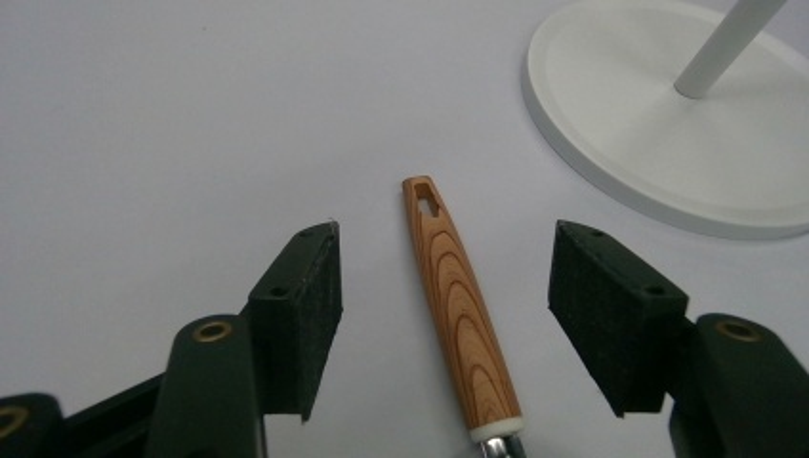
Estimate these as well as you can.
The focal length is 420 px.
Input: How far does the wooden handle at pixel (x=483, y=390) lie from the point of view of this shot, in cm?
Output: Approx. 14.8 cm
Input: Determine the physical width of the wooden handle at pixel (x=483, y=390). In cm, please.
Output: Approx. 2.0 cm
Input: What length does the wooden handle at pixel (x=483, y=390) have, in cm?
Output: Approx. 11.2 cm
